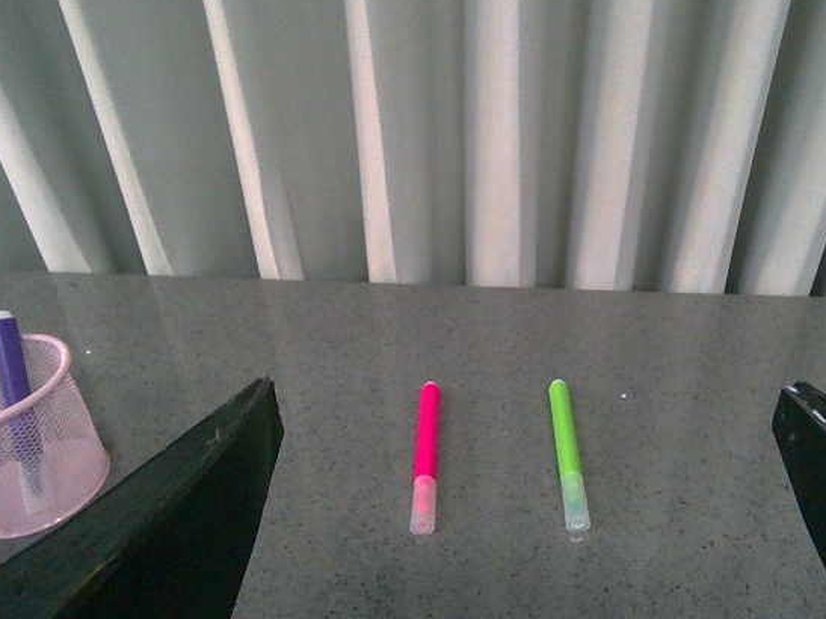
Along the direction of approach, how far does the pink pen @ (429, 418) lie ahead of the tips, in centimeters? 26.5 centimeters
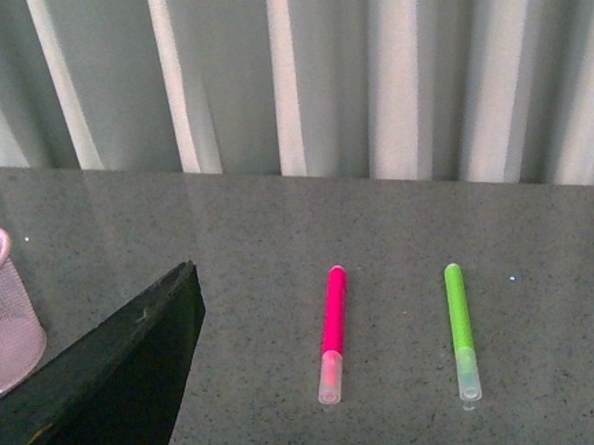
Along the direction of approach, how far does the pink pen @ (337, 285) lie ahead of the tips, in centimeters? 28.1 centimeters
